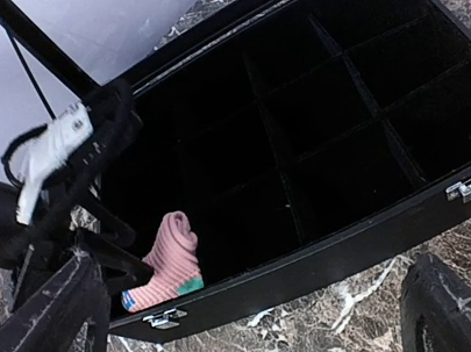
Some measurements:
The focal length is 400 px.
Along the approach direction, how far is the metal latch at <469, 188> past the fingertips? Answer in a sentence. Only counting the approach direction, the metal latch at <469, 188> is forward of the fingertip plane by 10.4 centimetres.
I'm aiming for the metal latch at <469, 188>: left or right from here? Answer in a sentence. To center on the metal latch at <469, 188>, the arm must translate right.
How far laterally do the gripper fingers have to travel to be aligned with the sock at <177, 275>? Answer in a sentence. The sideways correction needed to align the end effector with the sock at <177, 275> is 6.0 centimetres left.
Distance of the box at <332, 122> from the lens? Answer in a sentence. From the lens, the box at <332, 122> is about 35.9 centimetres away.
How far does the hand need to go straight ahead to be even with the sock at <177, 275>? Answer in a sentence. Along where the gripper points, the separation between its tips and the sock at <177, 275> is 12.9 centimetres.
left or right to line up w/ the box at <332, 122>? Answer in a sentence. To center on the box at <332, 122>, the arm must translate right.
